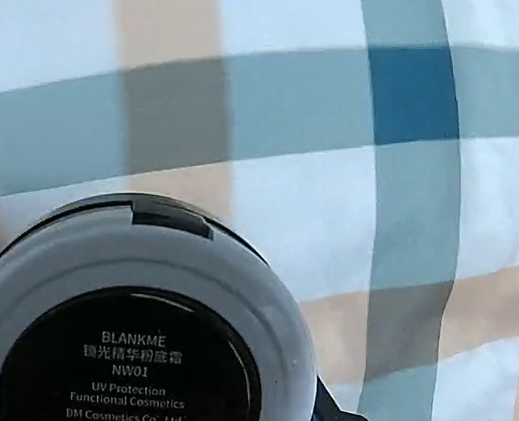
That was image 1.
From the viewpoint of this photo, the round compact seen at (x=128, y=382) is 0.078 meters away.
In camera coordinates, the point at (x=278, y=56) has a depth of 0.147 meters.
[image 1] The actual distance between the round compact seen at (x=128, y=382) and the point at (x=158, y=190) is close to 0.076 meters.
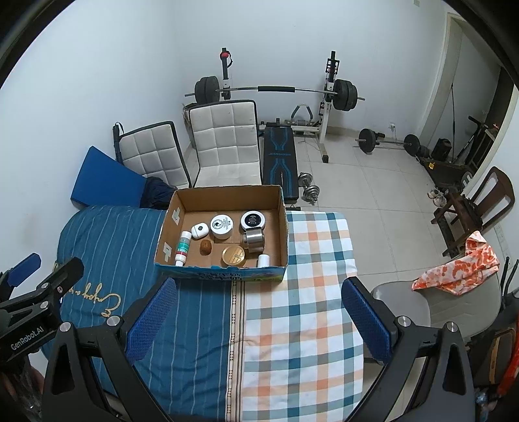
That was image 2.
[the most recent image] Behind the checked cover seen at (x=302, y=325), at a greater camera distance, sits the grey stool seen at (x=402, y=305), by 0.231 meters.
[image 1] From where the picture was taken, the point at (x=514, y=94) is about 0.165 meters away.
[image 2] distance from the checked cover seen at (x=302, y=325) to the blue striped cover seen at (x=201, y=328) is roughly 0.255 meters
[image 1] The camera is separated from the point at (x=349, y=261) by 0.158 meters.
